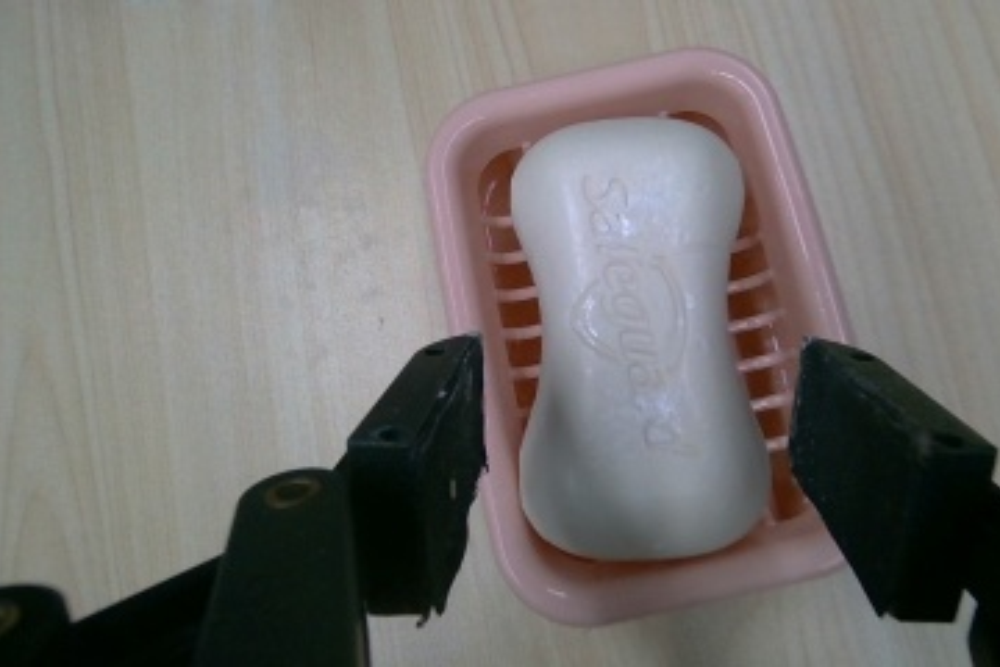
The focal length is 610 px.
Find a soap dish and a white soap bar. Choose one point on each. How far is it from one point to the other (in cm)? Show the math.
Soap dish: pixel (468, 154), depth ≈ 14.0 cm
White soap bar: pixel (645, 340), depth ≈ 11.5 cm
Gap across the image ≈ 5.8 cm
Depth gap = 14.0 − 11.5 = 2.5 cm
Total distance = √(gap across the image² + depth gap²) = √(5.8² + 2.5²) = 6.3 cm
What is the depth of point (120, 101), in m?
0.19
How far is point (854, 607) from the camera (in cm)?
15.2
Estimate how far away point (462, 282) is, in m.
0.14
